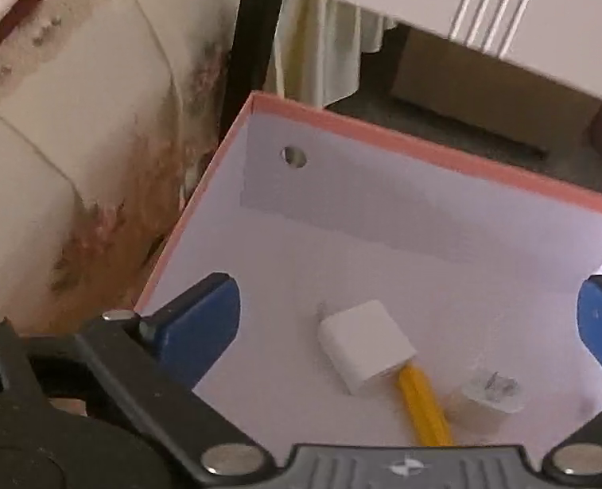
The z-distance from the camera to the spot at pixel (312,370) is 41.2 cm.
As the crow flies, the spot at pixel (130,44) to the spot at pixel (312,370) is 24.9 cm.
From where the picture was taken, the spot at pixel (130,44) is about 37.1 cm away.
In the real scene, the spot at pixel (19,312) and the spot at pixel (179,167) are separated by 17.6 cm, point to point.
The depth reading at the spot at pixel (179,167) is 43.8 cm.
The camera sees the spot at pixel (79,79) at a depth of 33.8 cm.
